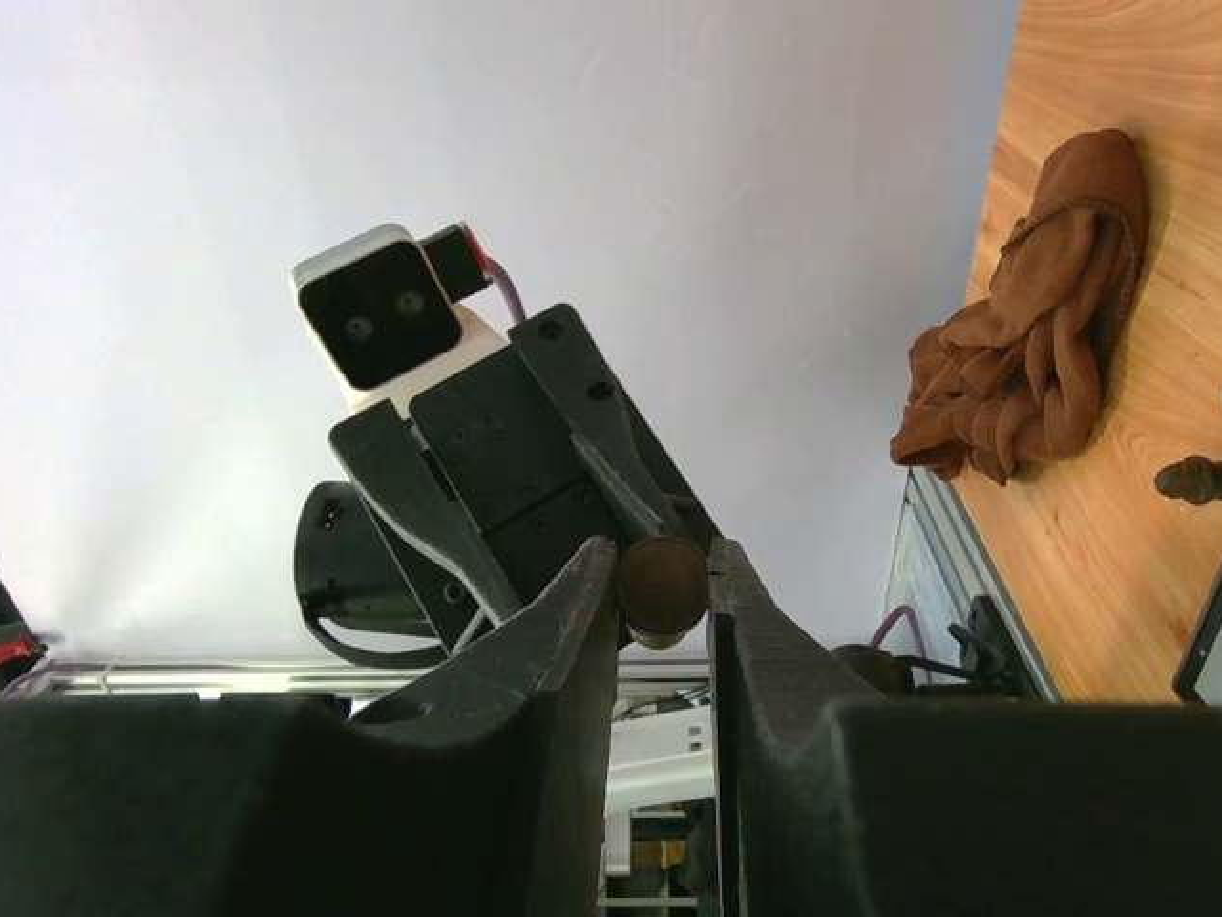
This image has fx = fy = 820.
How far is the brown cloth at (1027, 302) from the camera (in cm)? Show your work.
Real size ≈ 21.2 cm
Endpoints: (980, 471), (1073, 138)
Apparent size = √((1073 - 980)² + (471 - 138)²) = 346 px
Distance from the camera = focal length × real size / apparent size = 820 × 21.2 / 346 = 50.2 cm
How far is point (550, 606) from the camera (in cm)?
10.7
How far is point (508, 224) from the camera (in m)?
0.66
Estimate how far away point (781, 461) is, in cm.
77.8
